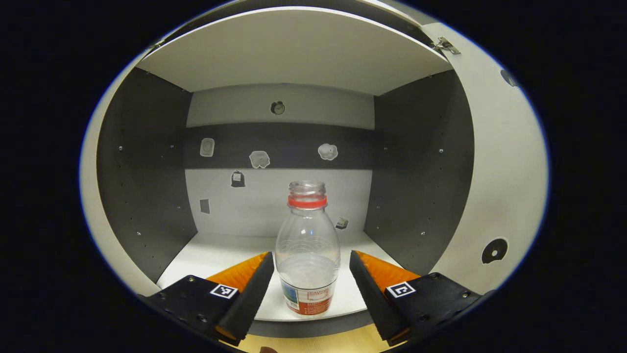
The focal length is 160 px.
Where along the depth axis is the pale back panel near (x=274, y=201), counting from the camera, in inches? 14.6
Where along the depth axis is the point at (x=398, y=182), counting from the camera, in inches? 11.5
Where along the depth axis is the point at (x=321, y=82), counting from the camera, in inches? 12.0
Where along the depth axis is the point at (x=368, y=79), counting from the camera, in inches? 10.2
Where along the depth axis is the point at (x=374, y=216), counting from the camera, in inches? 15.1
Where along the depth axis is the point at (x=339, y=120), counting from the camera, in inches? 14.1
